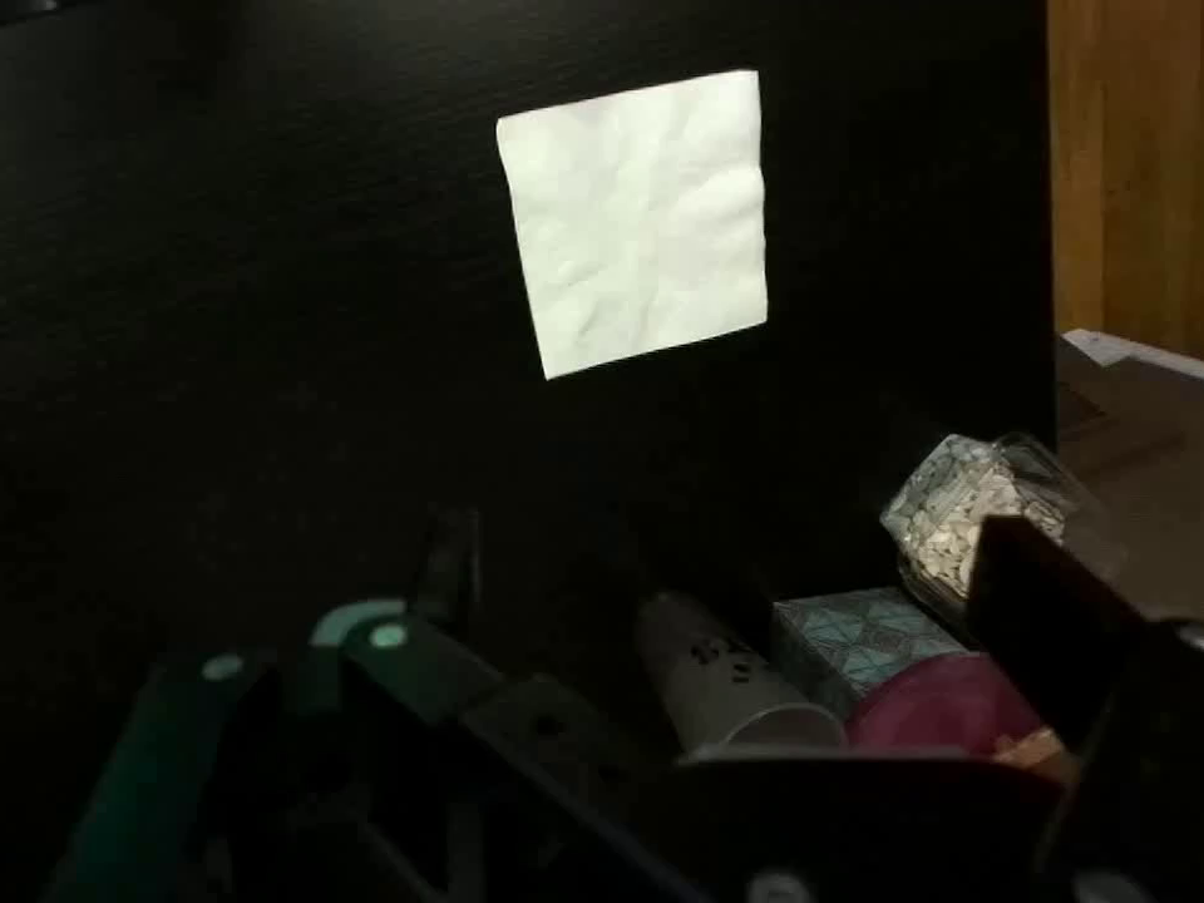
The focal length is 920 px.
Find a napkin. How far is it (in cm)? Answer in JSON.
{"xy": [635, 161], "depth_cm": 57.9}
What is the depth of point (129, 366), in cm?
54.7
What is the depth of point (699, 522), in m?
0.69
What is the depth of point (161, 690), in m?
0.10
